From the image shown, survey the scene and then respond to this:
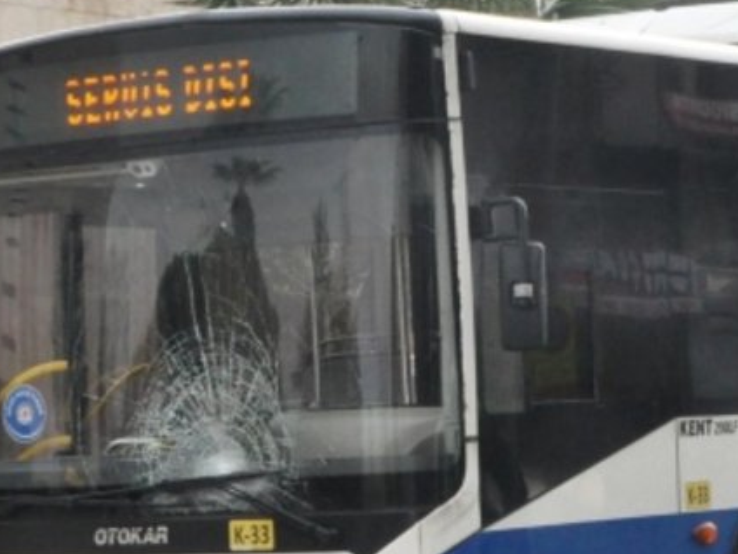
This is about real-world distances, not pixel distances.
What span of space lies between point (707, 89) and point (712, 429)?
1378 millimetres

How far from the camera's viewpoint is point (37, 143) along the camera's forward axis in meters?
11.6

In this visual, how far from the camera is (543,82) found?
446 inches

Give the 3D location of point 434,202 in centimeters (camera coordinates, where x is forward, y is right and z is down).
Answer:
(1076, 23, -26)

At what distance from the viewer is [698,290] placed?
12028 millimetres

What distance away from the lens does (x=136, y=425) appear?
36.8 feet

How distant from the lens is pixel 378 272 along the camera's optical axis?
1076cm

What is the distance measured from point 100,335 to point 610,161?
2.06m

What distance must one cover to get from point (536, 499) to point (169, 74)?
6.86 feet

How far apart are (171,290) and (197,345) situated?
25 cm

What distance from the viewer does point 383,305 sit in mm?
10738

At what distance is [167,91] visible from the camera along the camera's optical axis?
11332 mm

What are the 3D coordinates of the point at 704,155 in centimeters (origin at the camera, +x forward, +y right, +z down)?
(1215, 134, -49)

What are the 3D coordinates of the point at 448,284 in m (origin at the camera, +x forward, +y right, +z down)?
(10.70, 0.28, 0.03)

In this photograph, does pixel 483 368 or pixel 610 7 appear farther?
pixel 610 7

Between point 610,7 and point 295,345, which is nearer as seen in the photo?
point 295,345

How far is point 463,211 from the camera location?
10.8 metres

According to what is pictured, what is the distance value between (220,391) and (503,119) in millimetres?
1430

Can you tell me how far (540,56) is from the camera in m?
11.3

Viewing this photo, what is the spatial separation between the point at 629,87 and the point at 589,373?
1182 mm
